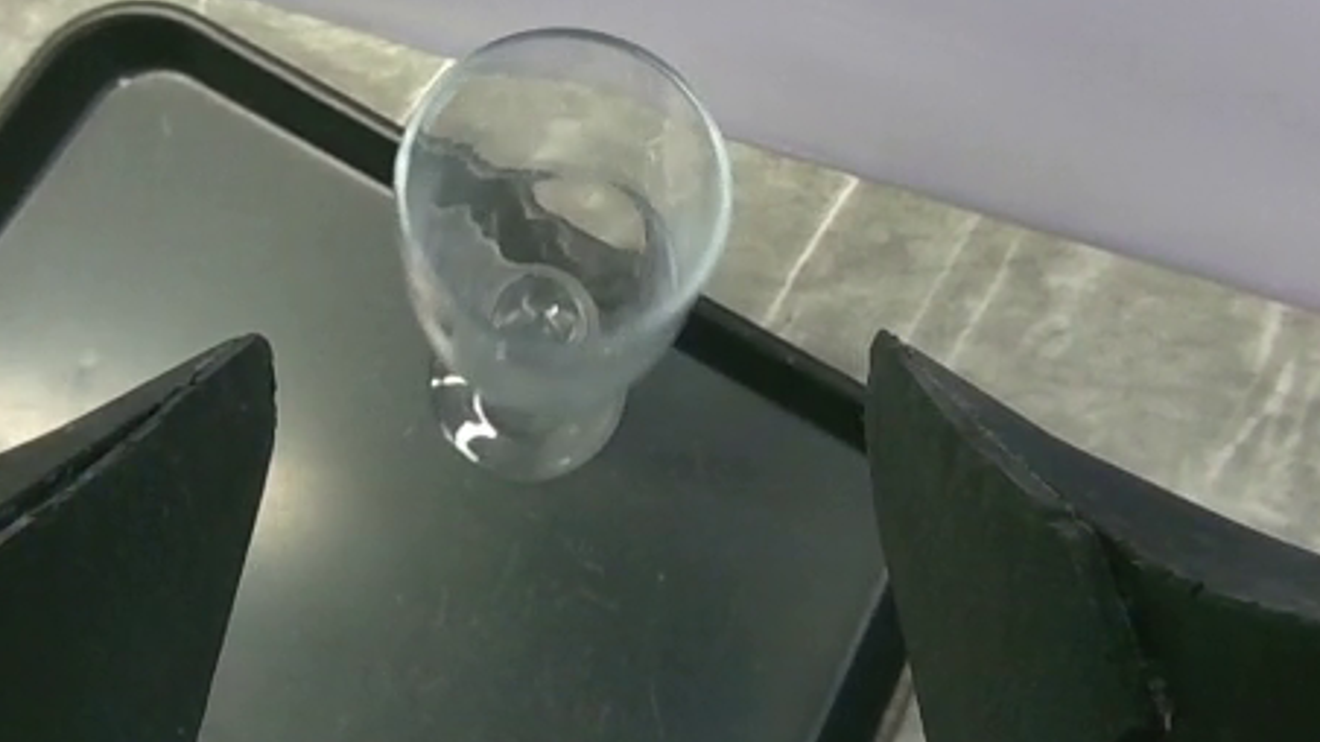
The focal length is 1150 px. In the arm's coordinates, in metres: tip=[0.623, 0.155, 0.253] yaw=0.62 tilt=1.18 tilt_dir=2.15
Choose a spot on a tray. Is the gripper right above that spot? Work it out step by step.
Tray: at (86, 287)
Going straight down, the gripper lands at: (533, 496)
Gap right in the picture ~ -0.149 m
Gap up in the picture ~ 0.066 m
Picture right, in the arm's axes = (cos(yaw), sin(yaw)) = (cos(0.62), sin(0.62)) = (0.814, 0.581)
Picture up, in the arm's axes = (-sin(yaw), cos(yaw)) = (-0.581, 0.814)
Move = gap right * picture right + gap up * picture up = -0.149 * (0.814, 0.581) + 0.066 * (-0.581, 0.814) = (-0.160, -0.033) m
Target = tip + move = (0.623, 0.155) + (-0.160, -0.033) = (0.463, 0.122) m
Length of the move = sqrt((-0.160)**2 + (-0.033)**2) = 0.163 m
Lined up (within 0.02 m)? 0.163 >= 0.02, so no
